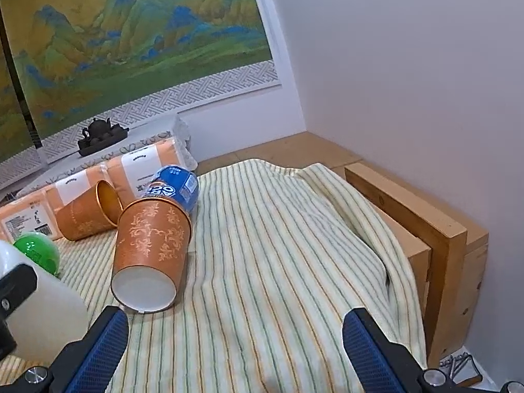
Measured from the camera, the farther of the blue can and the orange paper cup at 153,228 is the blue can.
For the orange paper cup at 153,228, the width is 5.9 cm.
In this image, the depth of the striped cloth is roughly 17.8 cm.
